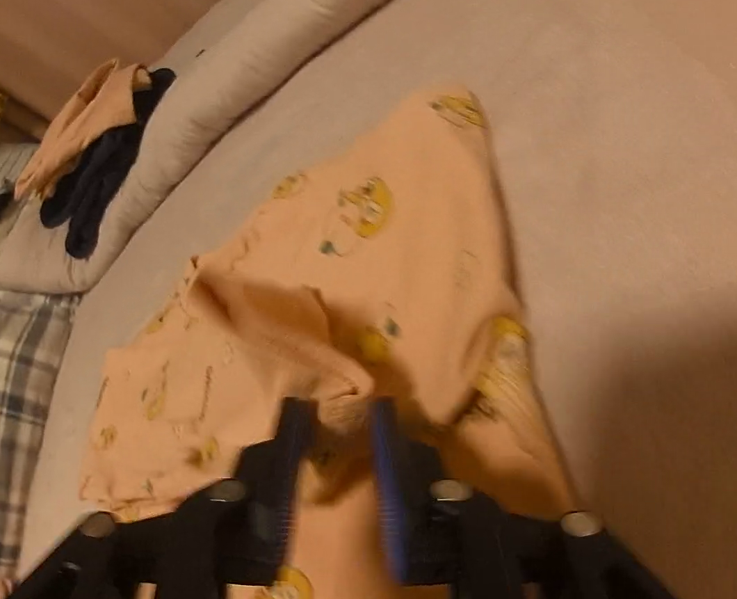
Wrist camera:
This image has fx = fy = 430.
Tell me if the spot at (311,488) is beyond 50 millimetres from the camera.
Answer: yes
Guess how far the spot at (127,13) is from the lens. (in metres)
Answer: About 0.65 metres.
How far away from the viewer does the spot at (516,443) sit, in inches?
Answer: 3 inches.
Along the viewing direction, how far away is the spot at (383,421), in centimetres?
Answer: Looks like 9 centimetres.
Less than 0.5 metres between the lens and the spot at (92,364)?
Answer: yes
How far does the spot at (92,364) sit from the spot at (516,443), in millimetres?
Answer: Just about 401 millimetres.
